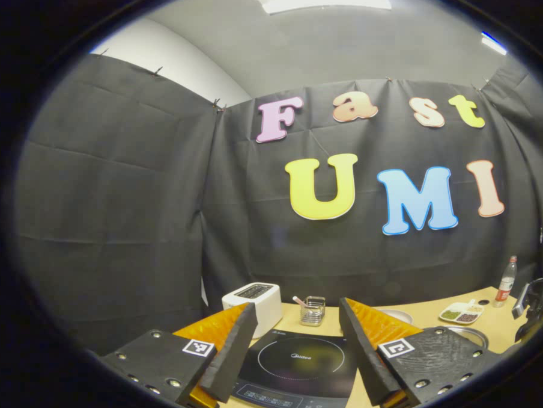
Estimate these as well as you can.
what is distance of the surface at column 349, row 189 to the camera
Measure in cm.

Estimated at 81.7 cm.

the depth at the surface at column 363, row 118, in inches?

Its depth is about 34.1 in.

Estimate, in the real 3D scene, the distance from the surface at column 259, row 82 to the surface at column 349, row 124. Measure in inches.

Best guess: 83.1 in.

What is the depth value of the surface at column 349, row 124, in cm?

The surface at column 349, row 124 sits about 89.1 cm away.

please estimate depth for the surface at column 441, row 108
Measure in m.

Maybe 0.657 m.

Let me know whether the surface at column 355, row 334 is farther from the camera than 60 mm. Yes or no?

Yes

